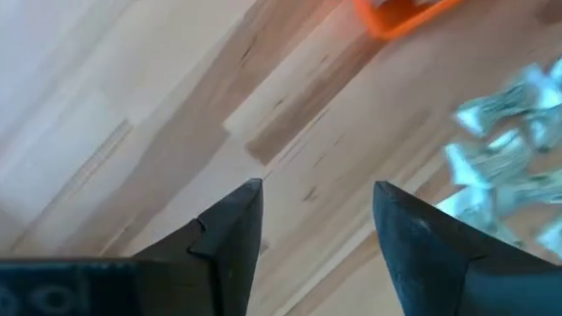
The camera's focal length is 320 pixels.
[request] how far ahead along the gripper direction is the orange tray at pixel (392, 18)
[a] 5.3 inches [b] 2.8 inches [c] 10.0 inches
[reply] a
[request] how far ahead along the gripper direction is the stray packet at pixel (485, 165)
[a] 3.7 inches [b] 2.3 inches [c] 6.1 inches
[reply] a
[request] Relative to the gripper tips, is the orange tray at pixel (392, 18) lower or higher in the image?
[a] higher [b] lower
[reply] a
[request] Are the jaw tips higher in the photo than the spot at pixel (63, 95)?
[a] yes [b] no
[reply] b
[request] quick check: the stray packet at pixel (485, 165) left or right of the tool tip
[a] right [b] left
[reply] a
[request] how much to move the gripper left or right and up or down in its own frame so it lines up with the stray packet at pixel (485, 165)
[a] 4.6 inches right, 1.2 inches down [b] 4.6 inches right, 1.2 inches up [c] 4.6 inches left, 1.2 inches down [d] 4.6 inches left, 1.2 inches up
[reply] a
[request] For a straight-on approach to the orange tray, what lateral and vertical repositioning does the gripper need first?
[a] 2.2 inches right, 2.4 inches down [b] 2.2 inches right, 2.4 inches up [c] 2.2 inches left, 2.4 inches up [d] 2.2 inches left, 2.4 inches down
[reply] b
